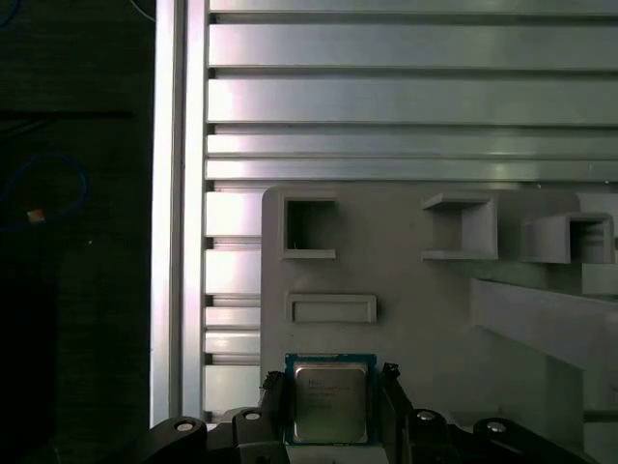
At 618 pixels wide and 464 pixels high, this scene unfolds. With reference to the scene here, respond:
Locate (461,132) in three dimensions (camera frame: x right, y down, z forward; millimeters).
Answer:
(109, -74, 270)

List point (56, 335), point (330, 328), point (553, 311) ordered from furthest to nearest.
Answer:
point (56, 335) > point (330, 328) > point (553, 311)

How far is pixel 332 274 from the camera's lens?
10.16 inches

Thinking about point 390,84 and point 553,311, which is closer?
point 553,311

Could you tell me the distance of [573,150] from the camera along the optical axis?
0.878 ft

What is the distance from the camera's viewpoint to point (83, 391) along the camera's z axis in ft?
3.662

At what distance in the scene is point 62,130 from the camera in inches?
45.12

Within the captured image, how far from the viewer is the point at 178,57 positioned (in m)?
0.272

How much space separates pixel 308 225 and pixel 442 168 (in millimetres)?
103

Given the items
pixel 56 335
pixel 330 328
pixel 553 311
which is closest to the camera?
pixel 553 311

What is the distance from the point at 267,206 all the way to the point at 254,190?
0.67 inches

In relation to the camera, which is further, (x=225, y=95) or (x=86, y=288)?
(x=86, y=288)

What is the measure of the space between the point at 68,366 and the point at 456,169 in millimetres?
1251

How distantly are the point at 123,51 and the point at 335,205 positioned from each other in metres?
1.191

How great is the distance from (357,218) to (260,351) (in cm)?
11.3

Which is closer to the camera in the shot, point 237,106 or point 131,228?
point 237,106

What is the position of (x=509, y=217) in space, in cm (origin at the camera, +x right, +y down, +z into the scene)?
(13.8, -1.3, 25.9)

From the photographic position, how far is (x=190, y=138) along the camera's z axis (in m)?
0.268

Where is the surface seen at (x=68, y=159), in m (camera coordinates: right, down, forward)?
(-0.722, -0.236, 1.142)

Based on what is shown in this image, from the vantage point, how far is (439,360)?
0.256 meters

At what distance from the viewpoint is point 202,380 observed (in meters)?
0.264

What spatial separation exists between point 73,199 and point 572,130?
1.243 metres

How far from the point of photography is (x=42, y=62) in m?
1.156
